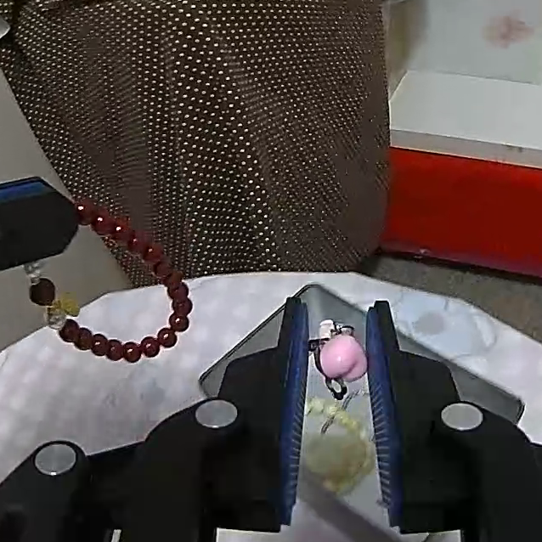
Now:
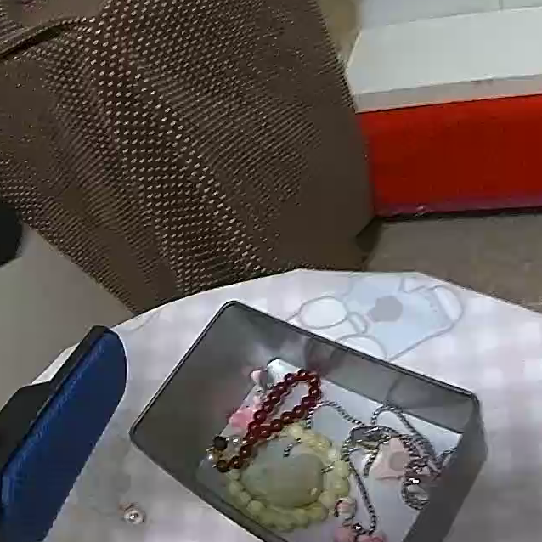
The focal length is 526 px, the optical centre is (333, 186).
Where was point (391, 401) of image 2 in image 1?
hidden
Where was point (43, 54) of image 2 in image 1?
[129, 11]
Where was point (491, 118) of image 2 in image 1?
[512, 184]
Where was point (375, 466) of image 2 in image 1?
hidden
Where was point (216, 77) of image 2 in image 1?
[283, 79]
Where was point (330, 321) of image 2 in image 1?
hidden
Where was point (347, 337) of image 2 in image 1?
hidden
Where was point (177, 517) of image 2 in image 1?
hidden
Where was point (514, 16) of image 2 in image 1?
out of view
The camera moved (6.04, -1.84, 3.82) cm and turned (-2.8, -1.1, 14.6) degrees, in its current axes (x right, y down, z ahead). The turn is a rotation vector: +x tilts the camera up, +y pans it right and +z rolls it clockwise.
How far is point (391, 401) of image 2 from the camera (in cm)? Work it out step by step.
Same point in image 1: hidden, so can't triangulate
Estimated depth ~ 25.5 cm
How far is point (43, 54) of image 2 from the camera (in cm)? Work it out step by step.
Same point in image 1: (129, 11)
Lens distortion: too large to triangulate
Estimated depth ~ 57.4 cm
